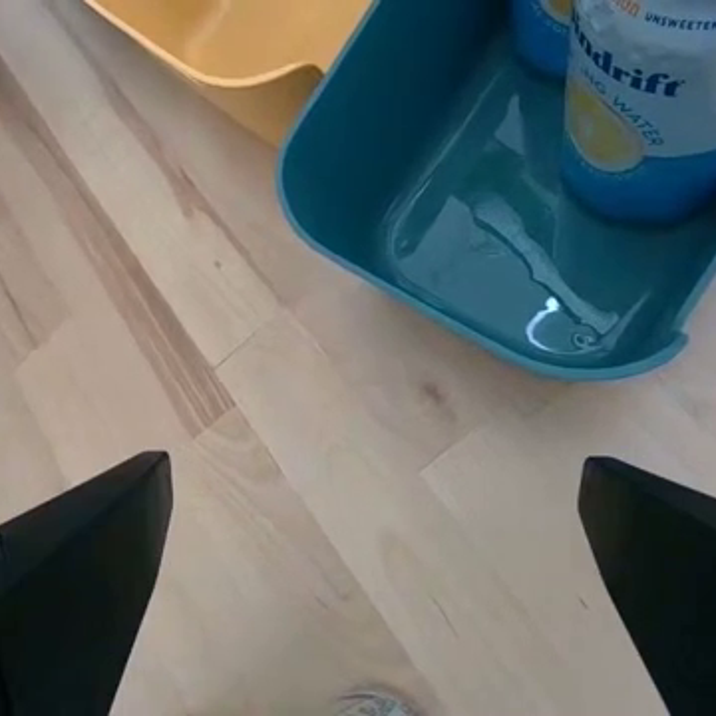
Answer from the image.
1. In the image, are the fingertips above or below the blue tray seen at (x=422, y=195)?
below
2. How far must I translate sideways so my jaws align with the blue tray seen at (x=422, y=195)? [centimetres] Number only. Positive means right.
3.6
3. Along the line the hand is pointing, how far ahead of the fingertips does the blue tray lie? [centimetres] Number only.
19.8
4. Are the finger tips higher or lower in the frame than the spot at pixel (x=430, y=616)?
higher
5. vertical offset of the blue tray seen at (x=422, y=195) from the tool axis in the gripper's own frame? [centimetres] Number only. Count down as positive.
-2.5
